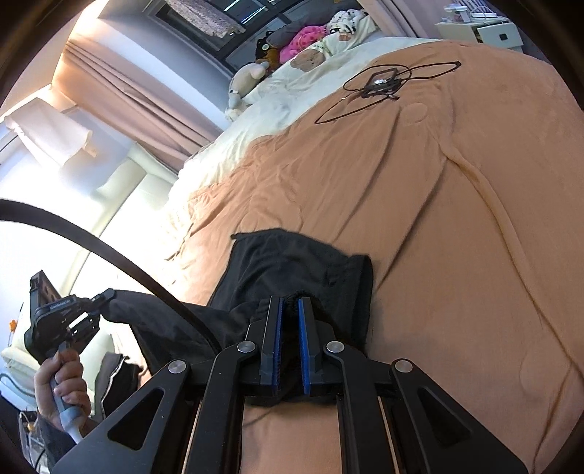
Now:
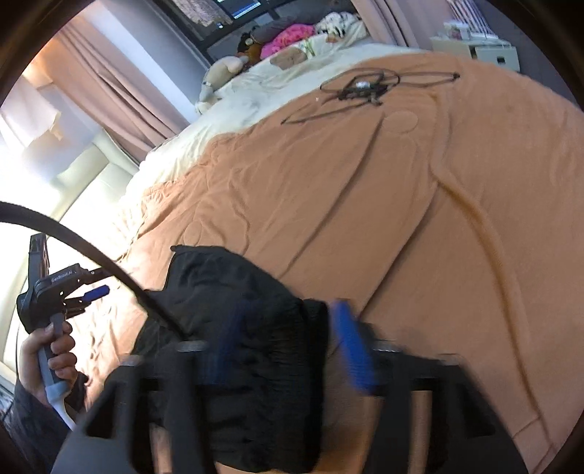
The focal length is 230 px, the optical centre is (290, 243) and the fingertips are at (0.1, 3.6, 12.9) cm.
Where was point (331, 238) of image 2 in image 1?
[368, 209]
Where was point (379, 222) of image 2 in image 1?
[402, 193]
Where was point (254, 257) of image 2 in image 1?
[309, 232]
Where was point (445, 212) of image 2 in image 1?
[452, 179]
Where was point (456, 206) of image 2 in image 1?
[461, 174]
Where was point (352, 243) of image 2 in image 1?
[384, 211]
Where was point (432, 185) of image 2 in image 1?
[442, 160]
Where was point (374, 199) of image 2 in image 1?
[397, 176]
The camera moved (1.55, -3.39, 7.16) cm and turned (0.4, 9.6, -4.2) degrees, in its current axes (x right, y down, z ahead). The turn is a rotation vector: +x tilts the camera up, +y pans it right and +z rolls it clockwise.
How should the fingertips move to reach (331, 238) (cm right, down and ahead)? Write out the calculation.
In image 1: (368, 209)
Lens distortion: too large to triangulate
Depth by eye ≈ 24.5 cm
Right of the camera = (x - centre x) * depth / focal length = (331 - 290) * 24.5 / 230 = 4.4 cm
Down from the camera = (y - centre y) * depth / focal length = (238 - 243) * 24.5 / 230 = -0.5 cm
From the fingertips = (right, down, depth) - fingertips = (4.4, -0.5, 24.5) - (0.1, 3.6, 12.9) = (4.3, -4.1, 11.6) cm
Would the fingertips close on that exact spot? no
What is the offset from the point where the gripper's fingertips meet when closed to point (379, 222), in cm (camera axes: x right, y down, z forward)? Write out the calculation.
In image 1: (402, 193)
Lens distortion: too large to triangulate
Depth by eye ≈ 22.4 cm
Right of the camera ≈ 9.2 cm
Down from the camera ≈ -2.1 cm
From the fingertips = (right, down, depth) - fingertips = (9.2, -2.1, 22.4) - (0.1, 3.6, 12.9) = (9.1, -5.7, 9.5) cm
Would the fingertips close on that exact spot? no
